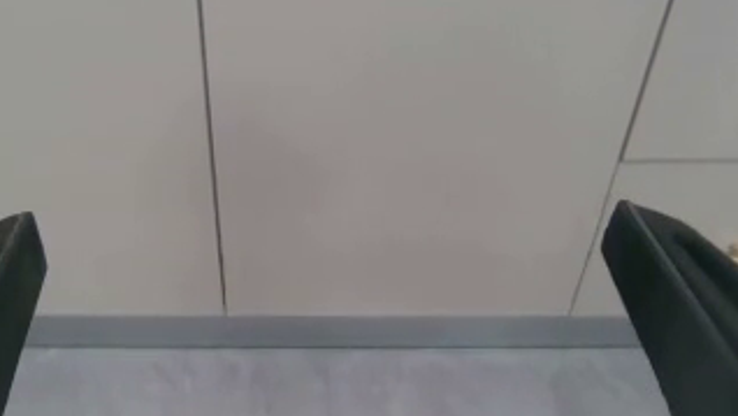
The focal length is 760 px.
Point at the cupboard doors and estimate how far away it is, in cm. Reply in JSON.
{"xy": [435, 73], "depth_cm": 70.0}
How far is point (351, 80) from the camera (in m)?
0.71
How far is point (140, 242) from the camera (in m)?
0.84
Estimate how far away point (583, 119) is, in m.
0.73
